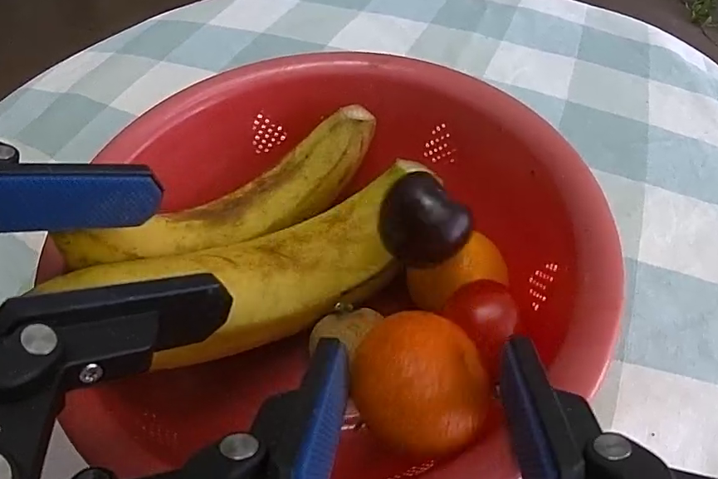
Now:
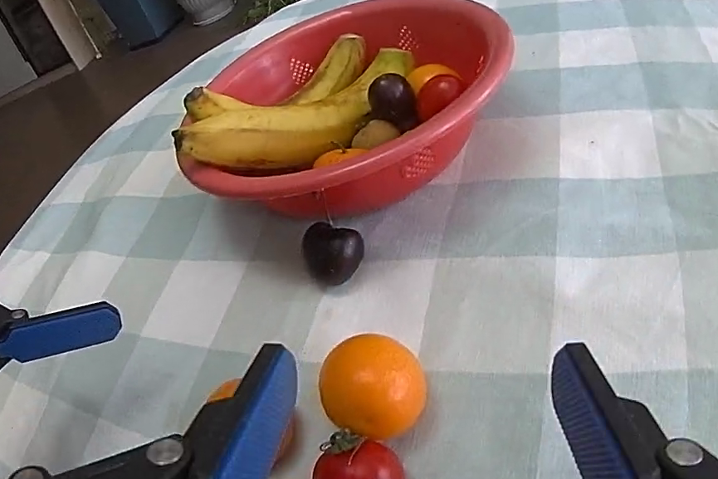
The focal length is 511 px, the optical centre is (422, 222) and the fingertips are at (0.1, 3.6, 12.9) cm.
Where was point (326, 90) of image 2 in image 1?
[293, 202]
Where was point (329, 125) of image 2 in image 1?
[279, 314]
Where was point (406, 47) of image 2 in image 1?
[435, 164]
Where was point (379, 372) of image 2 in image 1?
out of view
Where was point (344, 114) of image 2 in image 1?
[311, 291]
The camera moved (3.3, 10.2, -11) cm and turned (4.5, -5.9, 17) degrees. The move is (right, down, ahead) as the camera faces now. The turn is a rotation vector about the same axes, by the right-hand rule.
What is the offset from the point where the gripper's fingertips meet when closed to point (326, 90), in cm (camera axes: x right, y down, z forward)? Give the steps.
Same point in image 1: (293, 202)
Lens distortion: small
Without the rotation = (293, 202) rotated by (-4.5, 5.9, -17) degrees = (352, 272)
Disparity in y = 272 - 90 = 182 px
Pixels from centre = 272 - 222 = 50 px
Depth = (focal length · move down - pixels from centre · move ahead) / disparity = (511 · 10.2 - 50 · (-11)) / 182 = (5212.2 - (-550)) / 182 = 5762.2 / 182 = 31.7 cm
Right of the camera ≈ -6.2 cm
Down from the camera ≈ -8.4 cm
From the fingertips = (right, down, depth) - fingertips = (-6.2, -8.4, 31.7) - (0.1, 3.6, 12.9) = (-6.3, -12.0, 18.8) cm
Between the fingers? no
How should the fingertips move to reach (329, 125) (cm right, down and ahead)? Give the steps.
Same point in image 1: (279, 314)
Lens distortion: small
Without the rotation = (279, 314) rotated by (-4.5, 5.9, -17) degrees = (370, 384)
Disparity in y = 384 - 125 = 259 px
Pixels from centre = 384 - 222 = 162 px
Depth = (focal length · move down - pixels from centre · move ahead) / disparity = (511 · 10.2 - 162 · (-11)) / 259 = (5212.2 - (-1782)) / 259 = 6994.2 / 259 = 27.0 cm
Right of the camera ≈ -5.1 cm
Down from the camera ≈ -5.2 cm
From the fingertips = (right, down, depth) - fingertips = (-5.1, -5.2, 27.0) - (0.1, 3.6, 12.9) = (-5.2, -8.8, 14.1) cm
Between the fingers? no
